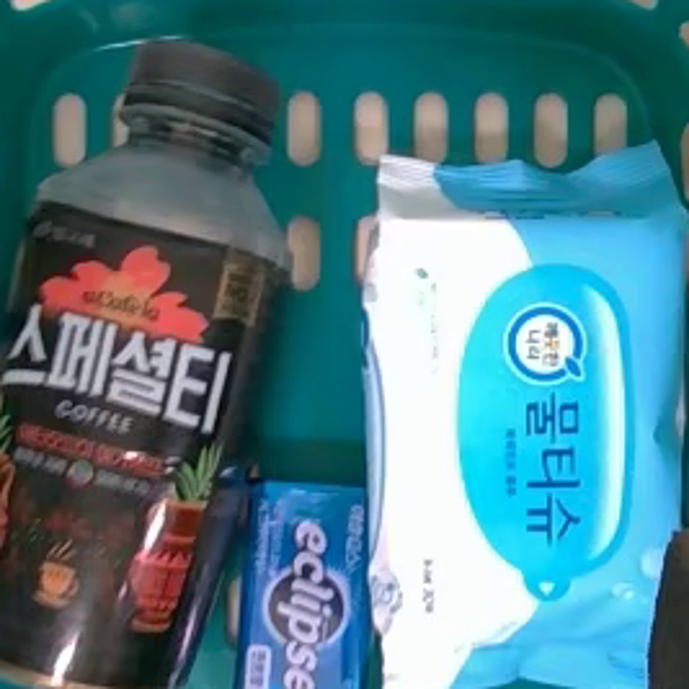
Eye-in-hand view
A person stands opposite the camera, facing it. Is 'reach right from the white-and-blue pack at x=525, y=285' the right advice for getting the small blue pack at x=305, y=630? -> yes
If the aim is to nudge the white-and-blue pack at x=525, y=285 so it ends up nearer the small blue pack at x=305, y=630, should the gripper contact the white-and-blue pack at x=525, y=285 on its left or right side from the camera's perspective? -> right
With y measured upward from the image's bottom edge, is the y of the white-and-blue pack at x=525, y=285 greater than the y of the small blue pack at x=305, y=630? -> yes
